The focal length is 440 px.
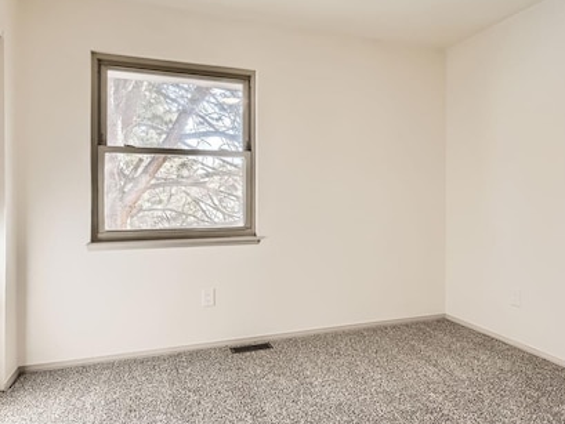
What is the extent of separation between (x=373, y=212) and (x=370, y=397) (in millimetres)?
1677

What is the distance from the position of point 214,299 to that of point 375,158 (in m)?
1.72

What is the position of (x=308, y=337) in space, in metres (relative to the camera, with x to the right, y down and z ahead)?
(0.22, 0.99, 3.48)

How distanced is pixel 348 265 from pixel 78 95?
2.30m

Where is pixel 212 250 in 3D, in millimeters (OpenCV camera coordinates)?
(-502, 284, 3343)

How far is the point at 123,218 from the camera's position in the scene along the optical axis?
3.26 meters

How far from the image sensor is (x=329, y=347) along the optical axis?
3234 mm

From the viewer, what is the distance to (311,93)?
11.5 feet

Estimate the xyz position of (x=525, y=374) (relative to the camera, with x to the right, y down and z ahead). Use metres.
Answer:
(1.51, 1.02, 2.56)

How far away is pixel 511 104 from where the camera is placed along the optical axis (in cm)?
309

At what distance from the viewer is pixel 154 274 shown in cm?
323

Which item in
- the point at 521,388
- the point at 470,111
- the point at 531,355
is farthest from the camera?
the point at 470,111

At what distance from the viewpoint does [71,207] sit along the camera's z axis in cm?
309

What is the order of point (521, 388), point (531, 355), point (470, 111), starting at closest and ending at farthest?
point (521, 388) → point (531, 355) → point (470, 111)

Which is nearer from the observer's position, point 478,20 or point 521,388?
point 521,388

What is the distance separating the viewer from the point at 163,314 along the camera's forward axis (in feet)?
10.7

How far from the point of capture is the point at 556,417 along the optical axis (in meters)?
2.04

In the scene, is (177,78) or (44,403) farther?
(177,78)

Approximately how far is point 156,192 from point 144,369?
119 centimetres

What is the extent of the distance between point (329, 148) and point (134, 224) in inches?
61.6

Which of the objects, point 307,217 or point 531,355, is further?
point 307,217

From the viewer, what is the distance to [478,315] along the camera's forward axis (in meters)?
3.47

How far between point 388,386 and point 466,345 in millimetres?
953
